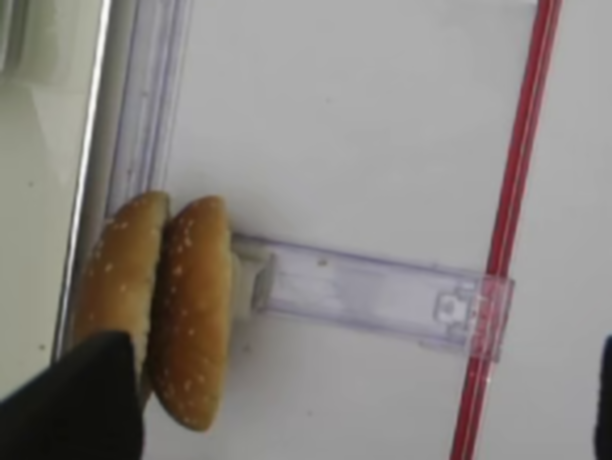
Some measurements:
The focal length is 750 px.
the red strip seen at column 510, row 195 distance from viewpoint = 33.9 centimetres
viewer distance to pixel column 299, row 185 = 34.5 centimetres
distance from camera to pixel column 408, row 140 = 33.9 centimetres
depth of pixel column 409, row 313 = 35.0 centimetres
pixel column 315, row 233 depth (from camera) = 34.8 centimetres
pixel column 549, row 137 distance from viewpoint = 33.5 centimetres
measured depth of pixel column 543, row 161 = 33.6 centimetres
